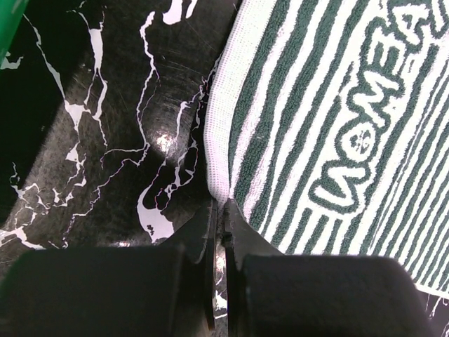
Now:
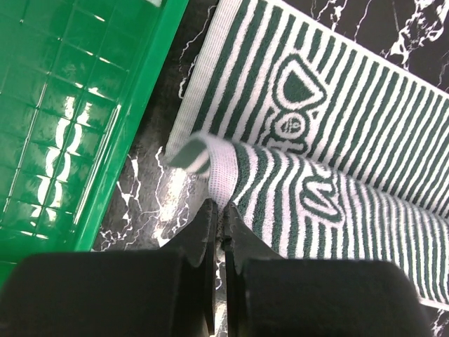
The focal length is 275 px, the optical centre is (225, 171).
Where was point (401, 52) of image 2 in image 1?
out of view
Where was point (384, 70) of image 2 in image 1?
out of view
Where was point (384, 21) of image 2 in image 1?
out of view
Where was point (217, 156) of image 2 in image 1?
moved
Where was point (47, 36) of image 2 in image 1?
out of view
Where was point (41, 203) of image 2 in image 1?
out of view
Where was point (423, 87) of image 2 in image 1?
out of view
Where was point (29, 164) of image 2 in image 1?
out of view
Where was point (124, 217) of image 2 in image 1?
[69, 156]
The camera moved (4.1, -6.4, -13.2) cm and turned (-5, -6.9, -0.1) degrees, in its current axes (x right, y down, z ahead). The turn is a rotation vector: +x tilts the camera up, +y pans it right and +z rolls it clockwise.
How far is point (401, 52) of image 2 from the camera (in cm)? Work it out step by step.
In image 1: out of view, so can't triangulate
Depth by eye ~ 30.3 cm
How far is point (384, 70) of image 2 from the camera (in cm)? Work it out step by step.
In image 1: out of view, so can't triangulate
Depth by eye ~ 30.3 cm
